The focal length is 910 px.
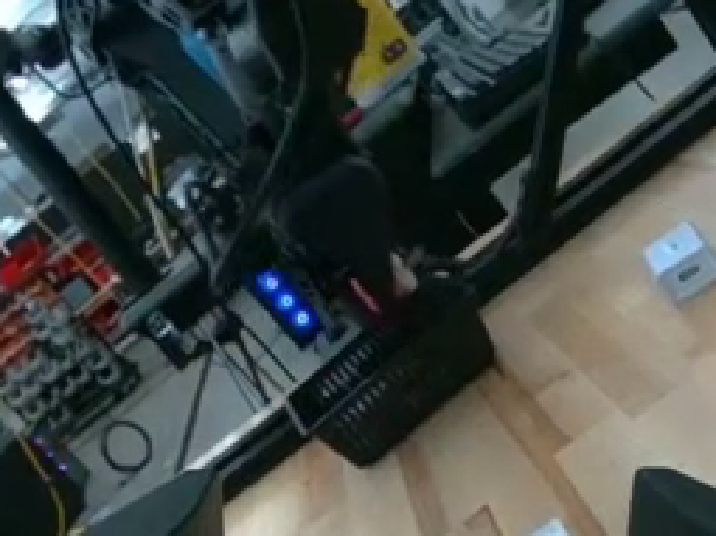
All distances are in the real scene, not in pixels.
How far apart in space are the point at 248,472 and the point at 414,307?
24.7cm

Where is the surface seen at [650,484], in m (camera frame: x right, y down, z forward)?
(0.033, 0.024, 0.101)

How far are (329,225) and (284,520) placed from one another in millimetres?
240

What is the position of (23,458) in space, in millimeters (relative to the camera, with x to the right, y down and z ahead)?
(-1521, 869, 4050)

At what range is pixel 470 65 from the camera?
46.98 inches

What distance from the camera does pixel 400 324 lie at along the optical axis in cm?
63.2

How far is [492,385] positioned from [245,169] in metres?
0.216

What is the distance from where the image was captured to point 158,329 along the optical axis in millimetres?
1163

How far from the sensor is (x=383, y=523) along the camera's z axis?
0.549 m

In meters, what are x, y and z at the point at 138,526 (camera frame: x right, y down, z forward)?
(-0.021, 0.024, 0.084)

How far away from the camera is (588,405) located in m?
0.504

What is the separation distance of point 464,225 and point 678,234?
0.529 metres

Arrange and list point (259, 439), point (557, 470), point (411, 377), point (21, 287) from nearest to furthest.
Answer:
point (557, 470)
point (411, 377)
point (259, 439)
point (21, 287)

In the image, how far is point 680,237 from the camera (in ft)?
1.800

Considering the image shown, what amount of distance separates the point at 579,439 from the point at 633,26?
2.204 feet

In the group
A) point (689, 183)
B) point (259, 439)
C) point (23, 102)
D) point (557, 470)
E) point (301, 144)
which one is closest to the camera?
point (557, 470)

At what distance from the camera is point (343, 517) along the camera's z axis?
59.4 centimetres

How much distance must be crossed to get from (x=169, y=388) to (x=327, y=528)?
374.7 centimetres

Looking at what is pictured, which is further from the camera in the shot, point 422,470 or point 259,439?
point 259,439

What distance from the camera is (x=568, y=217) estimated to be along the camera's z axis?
75.0cm

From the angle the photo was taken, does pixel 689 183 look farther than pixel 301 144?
Yes

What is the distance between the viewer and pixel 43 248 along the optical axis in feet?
13.299

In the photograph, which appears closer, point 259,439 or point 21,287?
point 259,439
